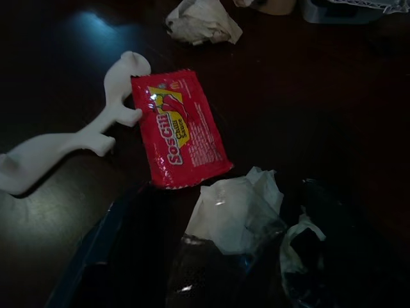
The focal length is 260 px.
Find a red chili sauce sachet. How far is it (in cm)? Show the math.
Position in the image: (180, 128)
Edge pixels: (142, 136), (213, 119)
Size in pixels = √((213 − 142)² + (136 − 119)²) = 73 px
Real size ≈ 3.4 cm
Distance from the camera = focal length × real size ÷ size in pixels = 260 × 3.4 ÷ 73 = 12.1 cm
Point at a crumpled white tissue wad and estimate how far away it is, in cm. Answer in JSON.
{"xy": [237, 211], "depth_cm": 9.3}
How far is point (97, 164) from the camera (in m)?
0.113
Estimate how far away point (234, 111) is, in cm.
13.3
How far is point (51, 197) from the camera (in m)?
0.104
